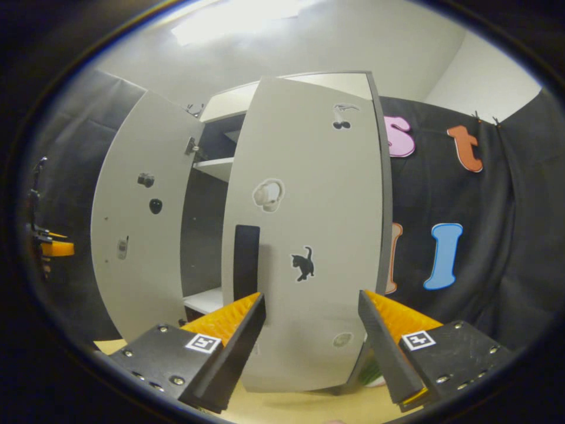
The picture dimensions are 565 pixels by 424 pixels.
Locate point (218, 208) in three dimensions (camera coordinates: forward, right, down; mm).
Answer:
(656, -234, -16)

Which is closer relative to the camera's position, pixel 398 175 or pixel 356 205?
pixel 356 205

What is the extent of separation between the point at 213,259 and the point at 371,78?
2.759 ft

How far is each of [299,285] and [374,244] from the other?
0.152 m

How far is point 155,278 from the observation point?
374mm

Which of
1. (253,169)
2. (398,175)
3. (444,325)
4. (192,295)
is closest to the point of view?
(444,325)

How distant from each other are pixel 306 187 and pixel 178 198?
0.367m

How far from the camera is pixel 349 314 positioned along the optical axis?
282mm

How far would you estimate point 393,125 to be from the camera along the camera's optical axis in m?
0.641

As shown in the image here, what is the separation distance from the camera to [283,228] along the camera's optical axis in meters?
0.278

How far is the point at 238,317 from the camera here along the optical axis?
0.109 meters

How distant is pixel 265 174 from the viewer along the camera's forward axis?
0.276 meters

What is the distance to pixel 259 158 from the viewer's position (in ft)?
0.902

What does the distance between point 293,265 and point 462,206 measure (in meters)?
0.771

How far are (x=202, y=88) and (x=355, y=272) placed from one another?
2.198 meters

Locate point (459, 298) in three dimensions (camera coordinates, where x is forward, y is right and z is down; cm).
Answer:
(48.2, 79.0, 45.4)

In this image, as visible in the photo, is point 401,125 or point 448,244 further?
point 401,125

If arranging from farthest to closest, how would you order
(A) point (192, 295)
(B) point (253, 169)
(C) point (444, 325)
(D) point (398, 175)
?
(D) point (398, 175) → (A) point (192, 295) → (B) point (253, 169) → (C) point (444, 325)

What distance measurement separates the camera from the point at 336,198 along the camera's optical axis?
0.295 m

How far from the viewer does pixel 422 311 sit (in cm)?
55.4

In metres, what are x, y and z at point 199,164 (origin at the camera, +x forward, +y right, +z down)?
(0.512, -0.253, -0.159)

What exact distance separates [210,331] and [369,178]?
33.4cm

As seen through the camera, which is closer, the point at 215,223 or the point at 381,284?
the point at 381,284
